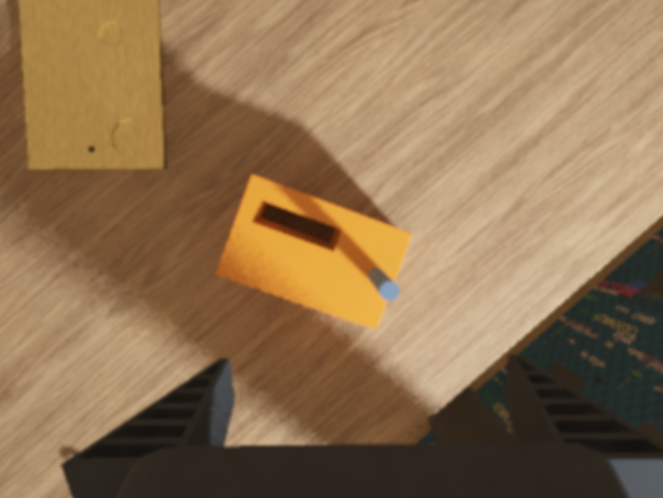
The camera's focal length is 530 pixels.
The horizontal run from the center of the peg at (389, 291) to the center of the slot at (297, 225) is 0.063 m.
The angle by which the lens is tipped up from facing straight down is 6 degrees.
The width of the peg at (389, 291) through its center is 0.011 m.
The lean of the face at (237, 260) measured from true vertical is 90 degrees.
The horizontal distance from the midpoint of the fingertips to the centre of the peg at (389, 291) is 0.028 m.
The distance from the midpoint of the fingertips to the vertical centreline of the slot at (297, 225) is 0.041 m.
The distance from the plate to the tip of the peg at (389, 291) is 0.060 m.
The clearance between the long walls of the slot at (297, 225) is 0.016 m.
